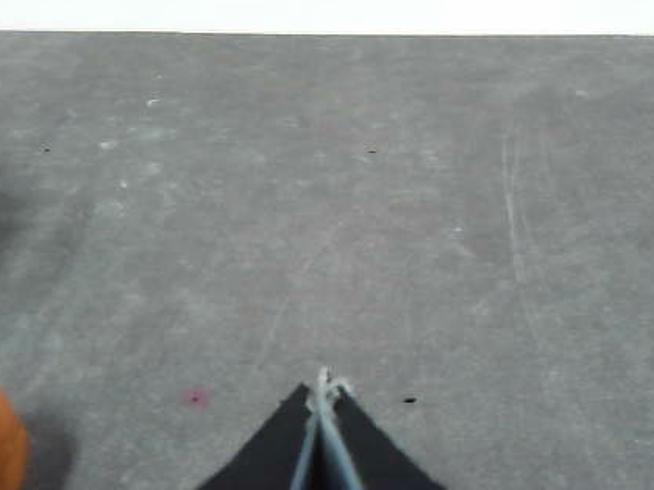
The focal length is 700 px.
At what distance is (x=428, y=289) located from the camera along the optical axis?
14.28 inches

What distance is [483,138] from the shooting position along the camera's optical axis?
1.721 ft

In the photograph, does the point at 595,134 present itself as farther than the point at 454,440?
Yes

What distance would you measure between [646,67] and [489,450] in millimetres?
520

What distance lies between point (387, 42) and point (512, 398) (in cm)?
50.4

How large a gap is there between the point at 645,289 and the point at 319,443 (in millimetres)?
304

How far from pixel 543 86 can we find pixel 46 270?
445mm

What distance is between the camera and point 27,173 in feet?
1.51

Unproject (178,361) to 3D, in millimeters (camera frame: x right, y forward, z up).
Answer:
(-66, 313, -52)

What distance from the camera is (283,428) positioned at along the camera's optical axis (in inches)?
4.17

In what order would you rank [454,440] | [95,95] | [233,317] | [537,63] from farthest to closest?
[537,63], [95,95], [233,317], [454,440]

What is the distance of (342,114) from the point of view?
55.9 centimetres

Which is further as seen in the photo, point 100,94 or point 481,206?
point 100,94

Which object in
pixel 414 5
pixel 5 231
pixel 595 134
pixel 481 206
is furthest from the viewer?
pixel 414 5

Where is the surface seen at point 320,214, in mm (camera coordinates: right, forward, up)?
(-4, 425, 18)

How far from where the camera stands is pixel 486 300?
1.166 ft

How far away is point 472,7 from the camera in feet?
2.37

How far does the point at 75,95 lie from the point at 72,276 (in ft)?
0.87

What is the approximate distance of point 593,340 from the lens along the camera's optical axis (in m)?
0.33

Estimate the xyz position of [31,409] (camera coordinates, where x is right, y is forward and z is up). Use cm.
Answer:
(-12.1, 28.7, -6.7)

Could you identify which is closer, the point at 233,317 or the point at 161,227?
the point at 233,317

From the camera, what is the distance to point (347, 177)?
0.47 metres

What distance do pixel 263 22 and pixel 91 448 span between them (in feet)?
1.81
